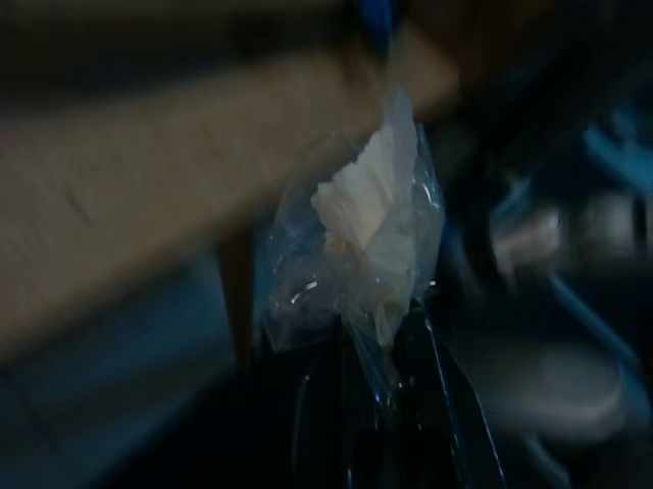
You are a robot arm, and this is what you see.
[request] How far is it from the spot at (180,352) over to the spot at (138,416), in centimeters?
[reply] 13.6cm.
[request] Estimate how far from the lens the spot at (138,416) is. (Unit: centimeters)
[reply] 79.5cm.
[request] Camera distance of the spot at (386,388), in centimeters?
[reply] 7.8cm.
[request] please estimate depth for the spot at (180,352)
(Unit: centimeters)
[reply] 83.9cm.
[request] Which is closer to the camera if you compare the spot at (188,318) and the spot at (428,396)?
[reply] The spot at (428,396).
[request] What's the distance to the spot at (380,300) from the camera position, in centimeters?
[reply] 9.1cm.
